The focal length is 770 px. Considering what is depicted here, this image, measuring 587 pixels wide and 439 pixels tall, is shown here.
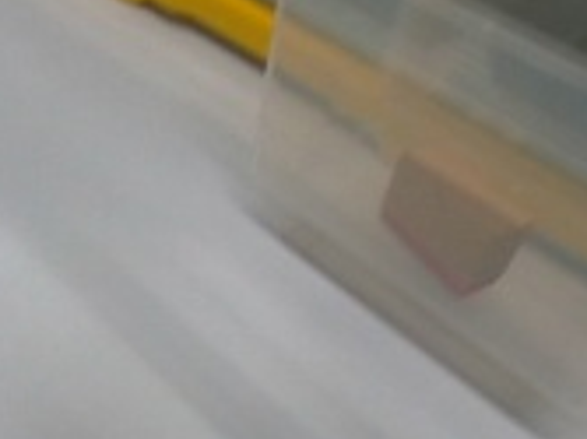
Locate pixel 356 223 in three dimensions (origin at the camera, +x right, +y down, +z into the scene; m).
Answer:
(0.016, 0.001, 0.206)

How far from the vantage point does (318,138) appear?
0.657ft

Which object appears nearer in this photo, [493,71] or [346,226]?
[493,71]

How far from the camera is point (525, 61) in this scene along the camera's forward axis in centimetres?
14.5

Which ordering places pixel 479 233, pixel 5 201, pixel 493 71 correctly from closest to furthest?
pixel 493 71
pixel 479 233
pixel 5 201

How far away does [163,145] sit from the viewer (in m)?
0.272

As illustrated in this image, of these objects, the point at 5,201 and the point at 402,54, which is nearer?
the point at 402,54

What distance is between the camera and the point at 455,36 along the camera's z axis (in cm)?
15.2

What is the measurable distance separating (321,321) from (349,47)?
0.274ft

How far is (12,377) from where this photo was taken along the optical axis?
0.188m

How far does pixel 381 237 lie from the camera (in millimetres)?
202

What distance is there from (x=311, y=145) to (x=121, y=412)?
8.5 cm

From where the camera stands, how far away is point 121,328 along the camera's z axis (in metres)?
0.207

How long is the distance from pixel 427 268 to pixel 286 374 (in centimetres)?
4.7

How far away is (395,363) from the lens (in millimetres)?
217

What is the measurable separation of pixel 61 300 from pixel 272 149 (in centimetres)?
7.3

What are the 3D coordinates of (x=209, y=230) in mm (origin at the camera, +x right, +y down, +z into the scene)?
(-28, 4, 244)
